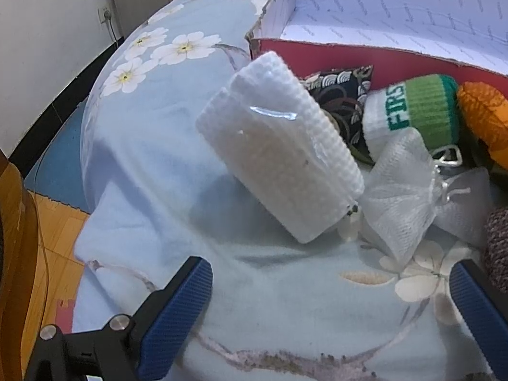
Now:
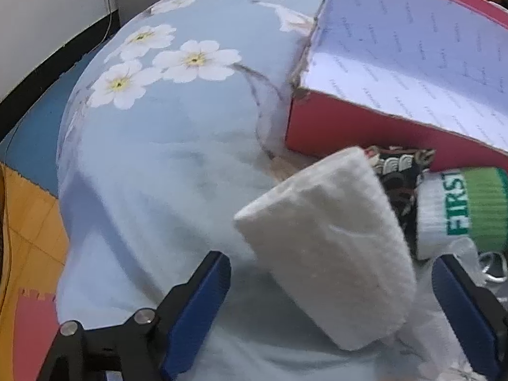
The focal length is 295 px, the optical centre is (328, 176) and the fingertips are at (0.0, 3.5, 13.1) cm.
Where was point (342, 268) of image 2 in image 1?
[272, 146]
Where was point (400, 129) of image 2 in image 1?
[342, 56]
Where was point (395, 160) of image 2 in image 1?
[334, 76]
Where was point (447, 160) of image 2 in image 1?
[394, 77]
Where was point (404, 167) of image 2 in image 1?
[342, 80]
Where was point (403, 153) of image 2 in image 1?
[342, 71]
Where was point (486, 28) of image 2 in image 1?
out of view
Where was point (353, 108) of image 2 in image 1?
[296, 45]
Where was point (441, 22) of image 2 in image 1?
out of view
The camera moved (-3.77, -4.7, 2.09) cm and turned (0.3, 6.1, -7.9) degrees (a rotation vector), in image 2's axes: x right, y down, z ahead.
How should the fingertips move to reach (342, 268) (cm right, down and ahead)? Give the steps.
In image 1: (272, 146)
Lens distortion: small
Without the rotation = (272, 146) rotated by (-0.3, -6.1, 7.9) degrees = (244, 137)
Parallax in y = 137 - 268 = -131 px
Pixels from centre = 137 - 176 = -39 px
Depth = (focal length × move down - pixels from centre × move ahead) / parallax = (295 × (-4.7) - (-39) × 2.09) / (-131) = (-1386.5 - (-81.51)) / (-131) = -1304.99 / (-131) = 10.0 cm
Right of the camera = (x - centre x) × depth / focal length = (342 - 328) × 10.0 / 295 = 0.5 cm
Down from the camera = (y - centre y) × depth / focal length = (268 - 176) × 10.0 / 295 = 3.1 cm
Offset = (right, down, depth) - fingertips = (0.5, 3.1, 10.0) - (0.0, 3.5, 13.1) = (0.5, -0.4, -3.1) cm
Between the fingers? maybe
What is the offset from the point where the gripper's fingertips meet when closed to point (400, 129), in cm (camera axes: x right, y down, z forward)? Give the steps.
In image 1: (342, 56)
Lens distortion: small
Without the rotation = (342, 56) rotated by (-0.3, -6.1, 7.9) degrees = (327, 59)
Parallax in x = 327 - 400 = -73 px
Pixels from centre = 327 - 328 = -1 px
Depth = (focal length × move right - pixels from centre × move ahead) / parallax = (295 × (-3.77) - (-1) × 2.09) / (-73) = (-1112.15 - (-2.09)) / (-73) = -1110.06 / (-73) = 15.2 cm
Right of the camera = (x - centre x) × depth / focal length = (400 - 328) × 15.2 / 295 = 3.7 cm
Down from the camera = (y - centre y) × depth / focal length = (129 - 176) × 15.2 / 295 = -2.4 cm
Offset = (right, down, depth) - fingertips = (3.7, -2.4, 15.2) - (0.0, 3.5, 13.1) = (3.7, -5.9, 2.1) cm
Between the fingers? no
